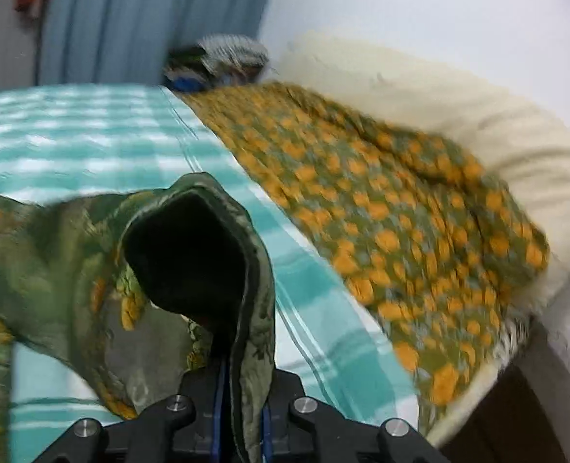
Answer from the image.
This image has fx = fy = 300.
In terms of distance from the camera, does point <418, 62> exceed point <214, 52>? no
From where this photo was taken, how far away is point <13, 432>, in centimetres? approx. 12.9 cm
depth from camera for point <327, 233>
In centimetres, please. approx. 57.0 cm
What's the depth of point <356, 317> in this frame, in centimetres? approx. 38.1 cm
